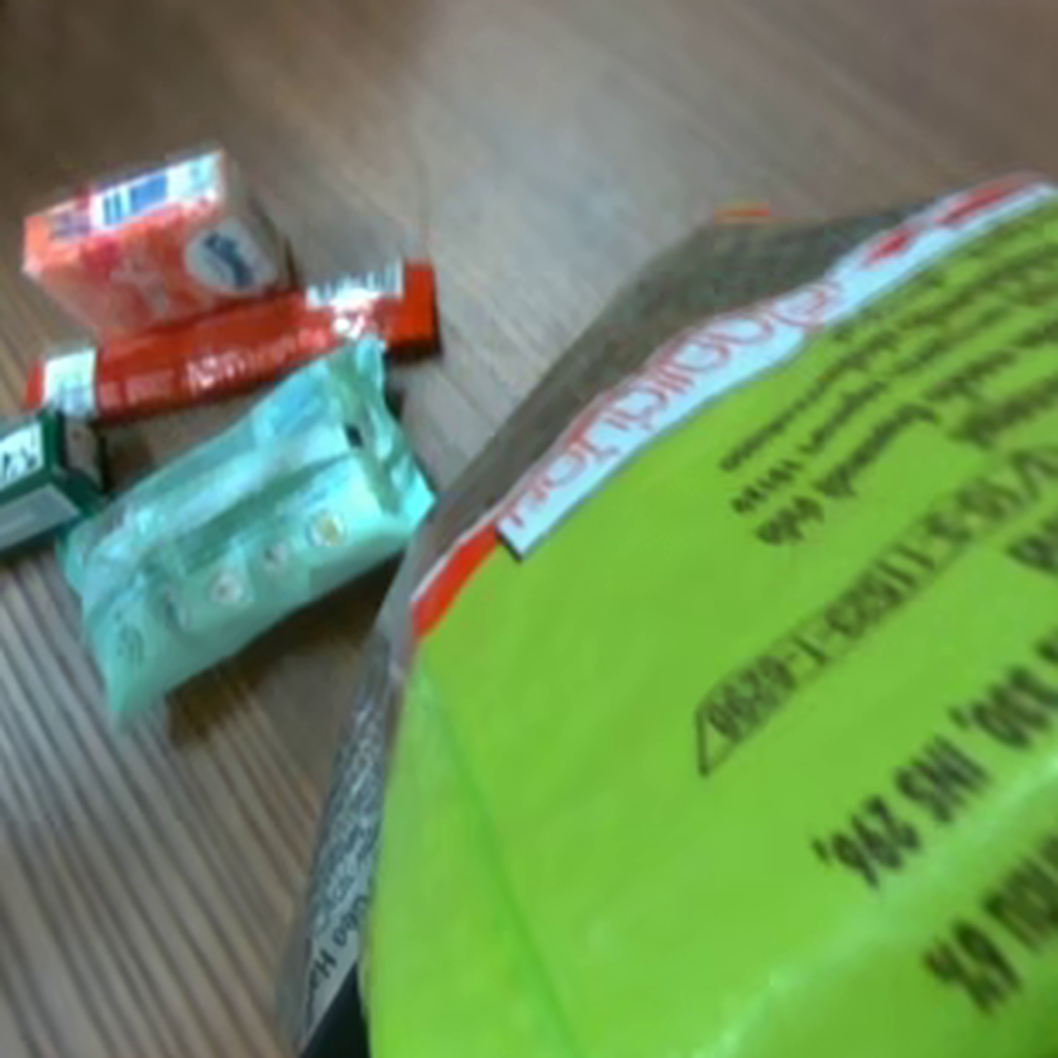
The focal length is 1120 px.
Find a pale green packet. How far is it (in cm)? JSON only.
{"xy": [293, 503], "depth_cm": 33.0}
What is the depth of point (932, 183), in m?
0.340
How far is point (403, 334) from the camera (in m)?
0.366
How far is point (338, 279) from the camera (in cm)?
39.0
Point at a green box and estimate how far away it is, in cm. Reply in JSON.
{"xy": [8, 489], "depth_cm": 36.7}
